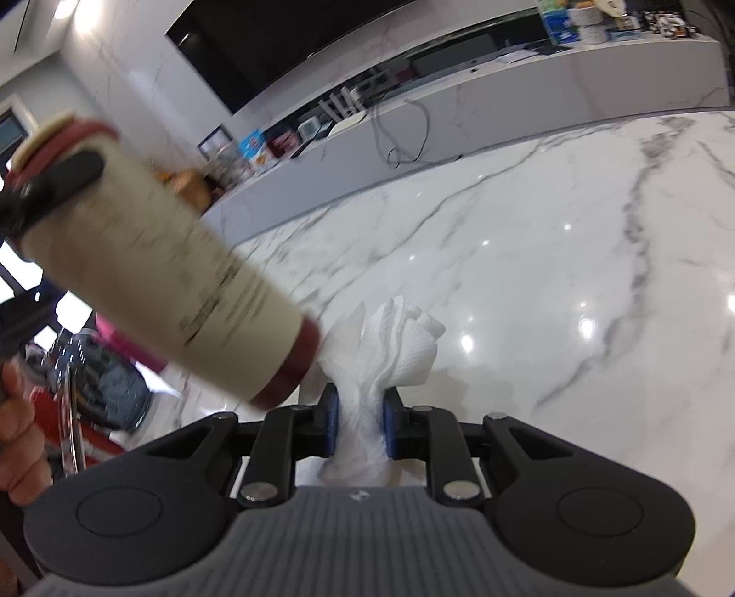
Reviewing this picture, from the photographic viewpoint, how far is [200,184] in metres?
1.99

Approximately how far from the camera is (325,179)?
1.55 metres

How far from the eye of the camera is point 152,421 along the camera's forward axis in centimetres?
40.1

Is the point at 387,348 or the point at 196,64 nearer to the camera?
the point at 387,348

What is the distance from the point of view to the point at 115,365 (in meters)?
0.41

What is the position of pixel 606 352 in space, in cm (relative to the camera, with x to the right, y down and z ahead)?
(14.1, 2.4, 16.1)

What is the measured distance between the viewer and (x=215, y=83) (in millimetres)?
1387

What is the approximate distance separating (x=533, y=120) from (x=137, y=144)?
100.20 inches

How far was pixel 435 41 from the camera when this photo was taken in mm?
1108

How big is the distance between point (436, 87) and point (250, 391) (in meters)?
1.39

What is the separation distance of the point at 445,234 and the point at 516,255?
8.4 cm

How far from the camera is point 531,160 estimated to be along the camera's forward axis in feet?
1.04

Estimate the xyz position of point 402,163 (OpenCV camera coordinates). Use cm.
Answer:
(17.6, -62.9, 138.1)

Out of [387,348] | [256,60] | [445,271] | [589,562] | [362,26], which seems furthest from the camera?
[256,60]

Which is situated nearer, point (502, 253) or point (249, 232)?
point (502, 253)

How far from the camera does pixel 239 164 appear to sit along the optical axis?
72.30 inches

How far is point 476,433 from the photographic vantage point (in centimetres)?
8.5

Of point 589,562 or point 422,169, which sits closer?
point 589,562

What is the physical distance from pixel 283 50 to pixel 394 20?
51.8 centimetres

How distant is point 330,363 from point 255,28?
1712 mm

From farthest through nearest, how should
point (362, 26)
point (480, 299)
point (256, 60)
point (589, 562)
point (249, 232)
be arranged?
1. point (249, 232)
2. point (256, 60)
3. point (362, 26)
4. point (480, 299)
5. point (589, 562)

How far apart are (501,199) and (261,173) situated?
168.7 cm

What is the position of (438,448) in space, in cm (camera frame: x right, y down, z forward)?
(1.8, 3.1, 7.3)
